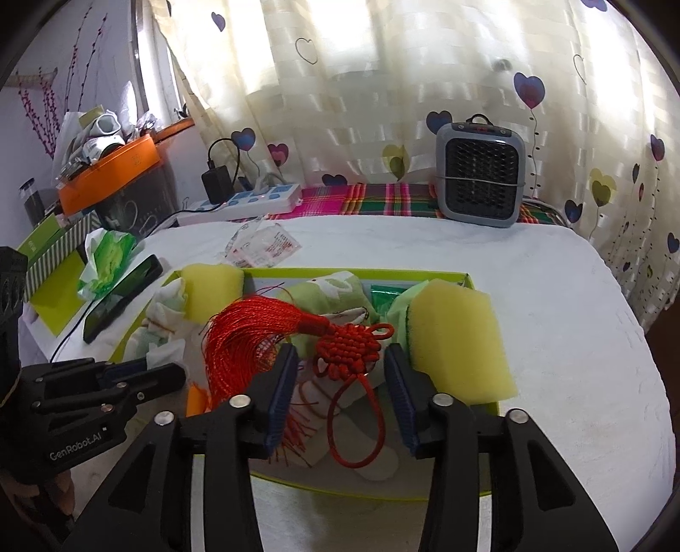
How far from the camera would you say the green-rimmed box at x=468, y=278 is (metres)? Around 0.171 m.
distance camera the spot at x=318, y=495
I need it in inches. Around 4.3 in.
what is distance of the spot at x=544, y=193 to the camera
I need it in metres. Around 0.355 m.
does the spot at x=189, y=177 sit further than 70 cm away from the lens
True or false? False.
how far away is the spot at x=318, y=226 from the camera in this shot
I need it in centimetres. Around 33.3 cm.
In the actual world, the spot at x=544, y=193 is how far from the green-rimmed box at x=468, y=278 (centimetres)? Around 38.4 cm.
